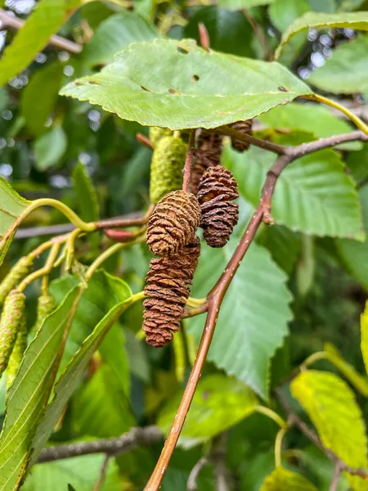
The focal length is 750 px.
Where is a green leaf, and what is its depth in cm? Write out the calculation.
Position in the image: (188, 91)
Edge pixels: (63, 88), (308, 88)
Size in pixels = 308 - 63 = 245 px
True size ≈ 4.8 cm
Depth = focal length * true size / size in pixels = 750 * 4.8 / 245 = 14.7 cm
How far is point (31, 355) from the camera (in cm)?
14.5
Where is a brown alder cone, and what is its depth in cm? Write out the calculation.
Position in the image: (168, 293)
Edge pixels: (151, 345), (194, 236)
Size in pixels = sqrt((194 - 151)^2 + (345 - 236)^2) = 117 px
True size ≈ 2.1 cm
Depth = focal length * true size / size in pixels = 750 * 2.1 / 117 = 13.5 cm
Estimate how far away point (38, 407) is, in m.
0.148
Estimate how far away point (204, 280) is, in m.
0.221
